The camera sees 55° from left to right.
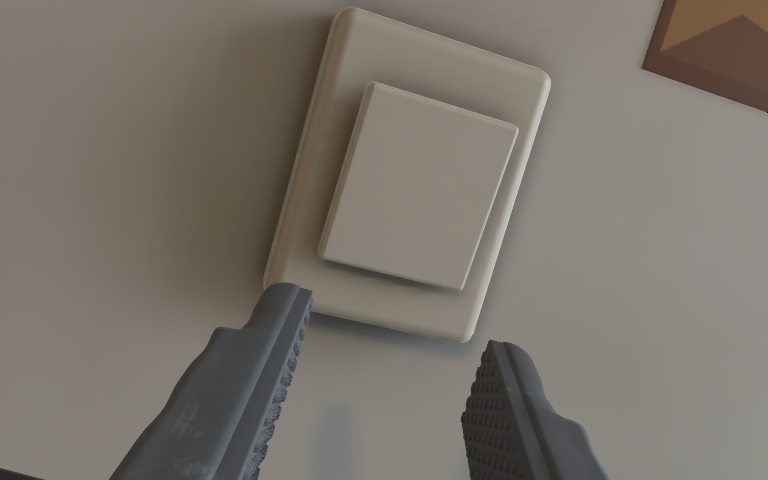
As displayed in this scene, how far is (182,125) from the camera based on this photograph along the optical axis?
0.876 feet

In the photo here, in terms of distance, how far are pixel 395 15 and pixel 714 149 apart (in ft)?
0.492

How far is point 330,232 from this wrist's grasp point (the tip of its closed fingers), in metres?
0.081

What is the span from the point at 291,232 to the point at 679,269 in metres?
0.175

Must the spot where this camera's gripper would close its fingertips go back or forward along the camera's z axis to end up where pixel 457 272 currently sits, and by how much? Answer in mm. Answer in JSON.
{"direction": "forward", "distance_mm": 85}

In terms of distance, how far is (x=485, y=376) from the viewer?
0.172m

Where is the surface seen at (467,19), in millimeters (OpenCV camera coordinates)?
(32, -84, 281)

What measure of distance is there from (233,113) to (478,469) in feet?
0.549

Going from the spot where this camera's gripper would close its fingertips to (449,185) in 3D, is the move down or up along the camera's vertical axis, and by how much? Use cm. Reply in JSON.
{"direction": "up", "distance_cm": 4.9}

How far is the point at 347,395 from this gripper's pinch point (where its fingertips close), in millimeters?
125

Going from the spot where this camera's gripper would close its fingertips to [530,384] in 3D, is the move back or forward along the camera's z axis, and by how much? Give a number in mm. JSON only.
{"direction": "back", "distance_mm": 25}

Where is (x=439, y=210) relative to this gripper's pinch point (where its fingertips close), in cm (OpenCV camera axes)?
(1.8, -4.0, 7.6)

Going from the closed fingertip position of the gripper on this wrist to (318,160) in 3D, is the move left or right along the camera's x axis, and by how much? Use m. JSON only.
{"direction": "left", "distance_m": 0.024}

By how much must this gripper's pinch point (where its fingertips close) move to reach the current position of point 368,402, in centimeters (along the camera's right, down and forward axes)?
(-0.8, 3.8, 12.1)

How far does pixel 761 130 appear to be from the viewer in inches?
12.49

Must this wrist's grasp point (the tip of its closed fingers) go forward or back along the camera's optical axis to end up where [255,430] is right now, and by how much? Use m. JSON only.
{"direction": "back", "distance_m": 0.073}

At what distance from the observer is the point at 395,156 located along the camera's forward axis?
9.88 inches

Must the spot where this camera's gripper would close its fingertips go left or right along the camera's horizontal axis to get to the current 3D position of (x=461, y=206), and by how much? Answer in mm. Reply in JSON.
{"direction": "right", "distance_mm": 26}

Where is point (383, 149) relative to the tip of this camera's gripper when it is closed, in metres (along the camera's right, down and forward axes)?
(-0.001, -0.060, 0.066)

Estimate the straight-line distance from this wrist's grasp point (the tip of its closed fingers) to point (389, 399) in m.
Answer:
0.128
